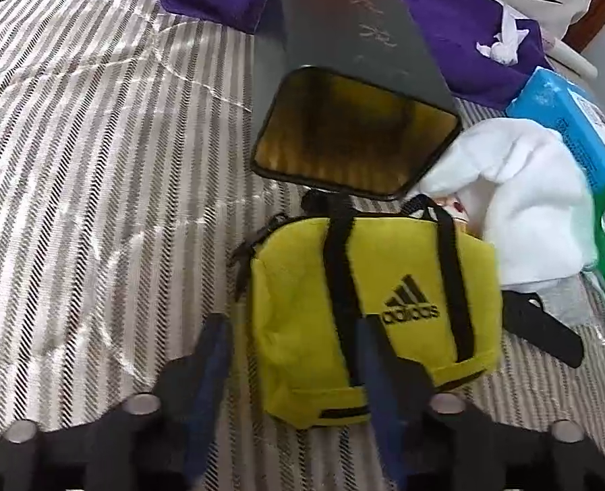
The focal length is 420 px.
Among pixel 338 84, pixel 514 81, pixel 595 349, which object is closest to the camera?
pixel 338 84

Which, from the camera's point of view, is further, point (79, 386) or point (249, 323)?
point (249, 323)

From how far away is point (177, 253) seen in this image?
150 millimetres

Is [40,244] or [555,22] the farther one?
[555,22]

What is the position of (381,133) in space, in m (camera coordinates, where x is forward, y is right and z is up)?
(0.162, 0.032, 0.045)

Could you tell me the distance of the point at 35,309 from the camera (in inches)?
4.69

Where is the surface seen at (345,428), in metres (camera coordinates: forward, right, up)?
(0.140, 0.016, -0.067)

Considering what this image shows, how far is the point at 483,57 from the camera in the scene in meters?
0.268

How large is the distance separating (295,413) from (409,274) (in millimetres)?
62

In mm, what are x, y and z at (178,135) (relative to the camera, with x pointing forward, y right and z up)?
(176, -56, 49)

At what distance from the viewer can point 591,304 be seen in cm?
23.7

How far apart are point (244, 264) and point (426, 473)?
0.108 m

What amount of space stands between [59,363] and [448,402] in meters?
0.115

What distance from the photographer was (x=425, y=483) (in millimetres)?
67

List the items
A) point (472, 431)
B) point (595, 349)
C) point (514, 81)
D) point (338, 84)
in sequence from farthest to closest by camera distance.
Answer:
point (514, 81)
point (595, 349)
point (338, 84)
point (472, 431)

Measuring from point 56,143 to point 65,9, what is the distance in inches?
4.56

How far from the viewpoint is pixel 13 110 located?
149 mm

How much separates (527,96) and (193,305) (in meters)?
0.300

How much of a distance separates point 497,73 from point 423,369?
0.277m

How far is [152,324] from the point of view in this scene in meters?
0.134

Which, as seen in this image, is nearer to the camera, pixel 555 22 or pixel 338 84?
pixel 338 84

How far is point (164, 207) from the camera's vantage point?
157 mm

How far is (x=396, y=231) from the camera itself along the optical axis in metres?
0.149
